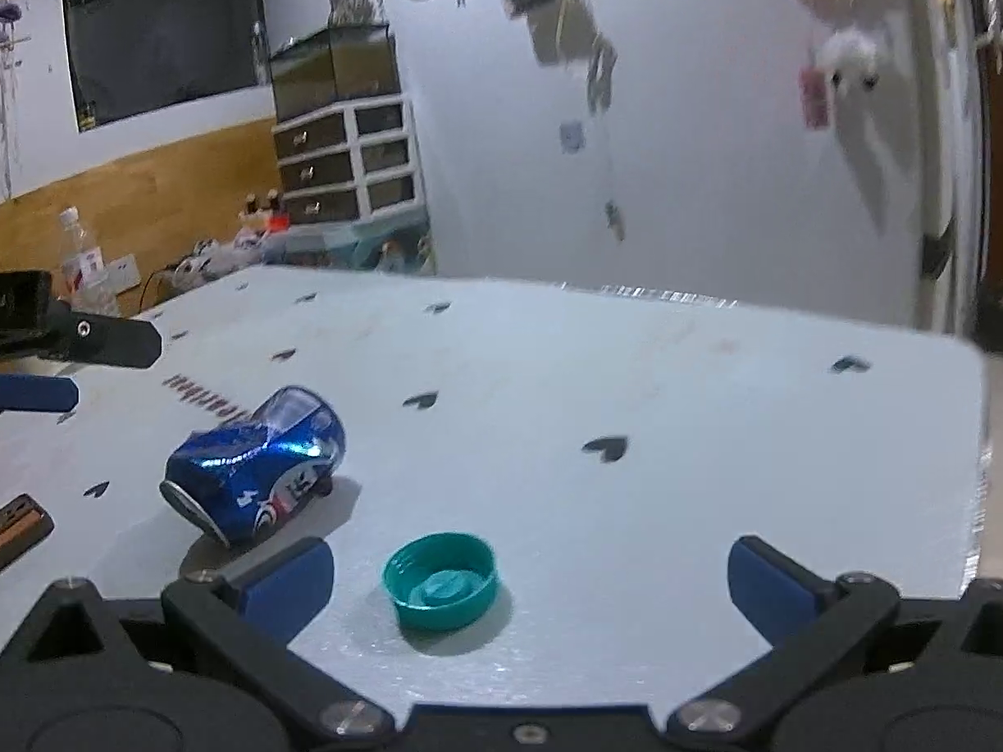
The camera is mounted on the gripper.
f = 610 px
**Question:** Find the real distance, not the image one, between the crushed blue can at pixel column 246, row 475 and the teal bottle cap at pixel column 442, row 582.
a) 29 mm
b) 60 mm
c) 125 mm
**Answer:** c) 125 mm

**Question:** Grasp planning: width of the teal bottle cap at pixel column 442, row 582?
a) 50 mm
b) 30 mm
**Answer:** a) 50 mm

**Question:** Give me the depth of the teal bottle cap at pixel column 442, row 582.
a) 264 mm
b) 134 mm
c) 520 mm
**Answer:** a) 264 mm

